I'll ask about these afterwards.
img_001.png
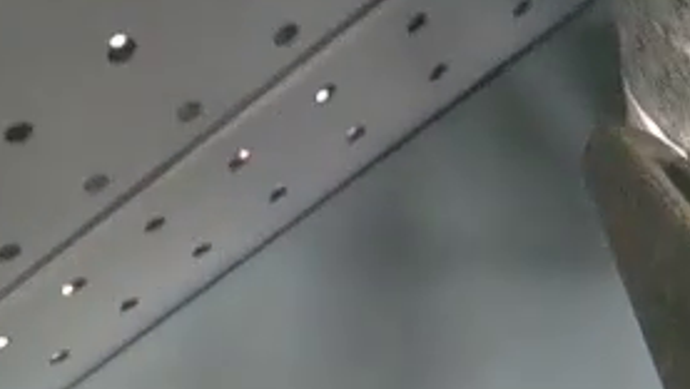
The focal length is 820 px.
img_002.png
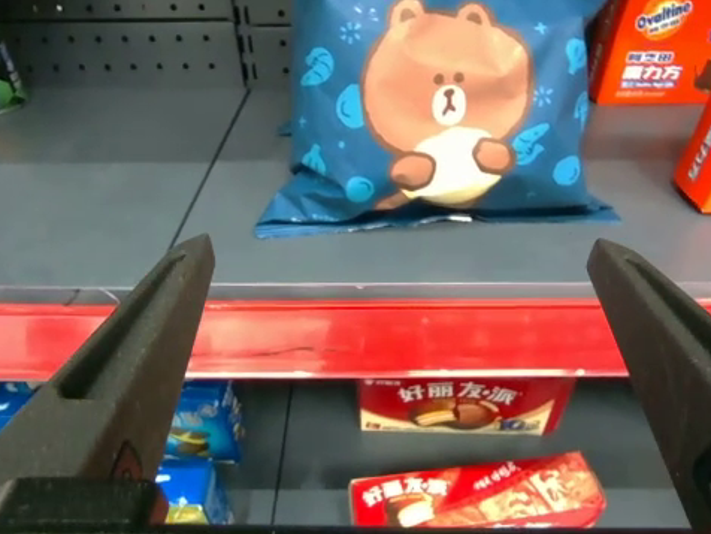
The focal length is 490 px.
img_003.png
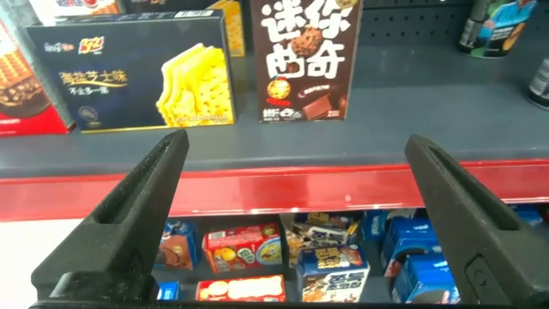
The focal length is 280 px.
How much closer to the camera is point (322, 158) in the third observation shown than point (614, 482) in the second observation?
35.9 centimeters
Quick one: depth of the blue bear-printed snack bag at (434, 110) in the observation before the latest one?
25.3 centimeters
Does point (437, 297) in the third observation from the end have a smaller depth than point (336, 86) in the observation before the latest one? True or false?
True
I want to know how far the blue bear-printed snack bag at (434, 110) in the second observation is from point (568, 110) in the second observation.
7.6 centimeters
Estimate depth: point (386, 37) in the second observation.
23.9 centimeters
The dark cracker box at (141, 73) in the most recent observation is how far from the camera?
25.6 centimeters
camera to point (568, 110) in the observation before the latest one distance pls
26.3 centimeters
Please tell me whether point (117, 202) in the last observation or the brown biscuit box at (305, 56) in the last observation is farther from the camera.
The brown biscuit box at (305, 56) in the last observation
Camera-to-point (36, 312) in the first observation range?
19.6 centimeters
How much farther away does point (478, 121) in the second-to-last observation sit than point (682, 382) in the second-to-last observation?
17.6 centimeters
